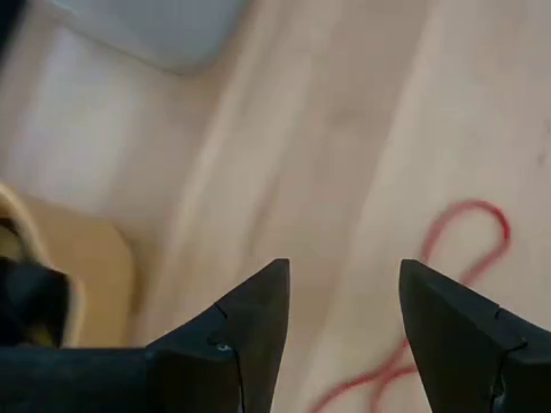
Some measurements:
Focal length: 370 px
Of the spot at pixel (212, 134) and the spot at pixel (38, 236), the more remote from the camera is the spot at pixel (212, 134).
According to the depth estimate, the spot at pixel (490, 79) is 17.2 cm from the camera.
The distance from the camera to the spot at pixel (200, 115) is 20.7 cm.
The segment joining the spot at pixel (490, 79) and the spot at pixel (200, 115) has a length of 15.1 cm.
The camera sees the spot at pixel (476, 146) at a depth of 17.0 cm.
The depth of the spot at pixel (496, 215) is 16.4 cm.
